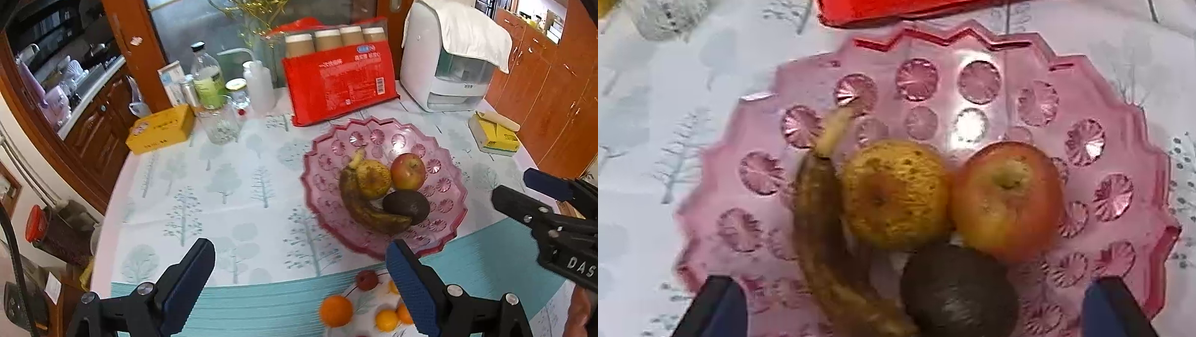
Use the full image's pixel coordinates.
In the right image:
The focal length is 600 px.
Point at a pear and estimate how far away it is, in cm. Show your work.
Pixel: (897, 192)
Edges: (893, 250), (897, 139)
Span in the image = sqrt((897 - 893)^2 + (250 - 139)^2) = 111 px
Physical span: about 6.5 cm
Depth = focal length * physical span / span in the image = 600 * 6.5 / 111 = 35.1 cm
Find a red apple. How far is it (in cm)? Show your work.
Pixel: (1005, 203)
Edges: (955, 177), (1063, 222)
Span in the image = sqrt((1063 - 955)^2 + (222 - 177)^2) = 117 px
Physical span: about 6.4 cm
Depth = focal length * physical span / span in the image = 600 * 6.4 / 117 = 32.8 cm
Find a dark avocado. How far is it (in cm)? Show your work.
Pixel: (962, 300)
Edges: (905, 310), (1015, 286)
Span in the image = sqrt((1015 - 905)^2 + (310 - 286)^2) = 113 px
Physical span: about 5.7 cm
Depth = focal length * physical span / span in the image = 600 * 5.7 / 113 = 30.3 cm
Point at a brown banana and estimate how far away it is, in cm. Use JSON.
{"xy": [839, 276], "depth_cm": 32.0}
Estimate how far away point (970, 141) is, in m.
0.404
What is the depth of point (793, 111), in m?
0.394
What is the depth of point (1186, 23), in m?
0.479
